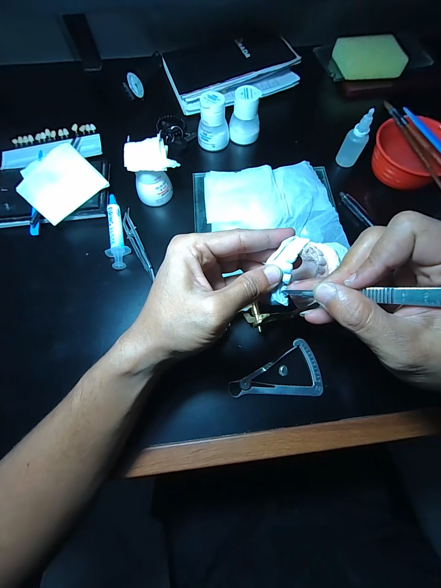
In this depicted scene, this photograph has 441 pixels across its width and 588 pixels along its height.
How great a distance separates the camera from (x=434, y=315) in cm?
13.7

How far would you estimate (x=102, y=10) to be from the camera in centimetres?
41.0

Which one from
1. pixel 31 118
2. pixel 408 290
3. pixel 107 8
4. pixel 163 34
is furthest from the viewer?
pixel 31 118

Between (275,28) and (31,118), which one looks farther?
(31,118)

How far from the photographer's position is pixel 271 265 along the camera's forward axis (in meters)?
0.182

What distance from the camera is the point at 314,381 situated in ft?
0.874

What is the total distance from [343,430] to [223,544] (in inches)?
12.98

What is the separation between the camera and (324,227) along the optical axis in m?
0.313

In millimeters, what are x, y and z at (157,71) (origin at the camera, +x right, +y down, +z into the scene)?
(-121, -431, 467)

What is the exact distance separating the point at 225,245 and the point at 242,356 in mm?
148

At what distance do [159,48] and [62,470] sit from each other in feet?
2.180

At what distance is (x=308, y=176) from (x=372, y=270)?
0.848 feet

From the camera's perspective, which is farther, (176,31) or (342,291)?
(176,31)

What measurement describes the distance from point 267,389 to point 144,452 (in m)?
0.140

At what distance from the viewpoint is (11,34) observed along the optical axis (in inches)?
16.51

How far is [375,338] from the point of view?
0.462 feet

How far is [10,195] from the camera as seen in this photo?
12.88 inches

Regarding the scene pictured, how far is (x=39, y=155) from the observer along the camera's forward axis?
34.5cm

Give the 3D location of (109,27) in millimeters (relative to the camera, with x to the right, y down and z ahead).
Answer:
(-198, -474, 429)

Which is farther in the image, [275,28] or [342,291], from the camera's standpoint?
[275,28]

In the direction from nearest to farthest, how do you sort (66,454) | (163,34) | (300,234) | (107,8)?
1. (66,454)
2. (300,234)
3. (107,8)
4. (163,34)

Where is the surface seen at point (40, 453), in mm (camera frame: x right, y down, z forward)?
(-131, 116, 175)

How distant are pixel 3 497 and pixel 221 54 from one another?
2.356 feet
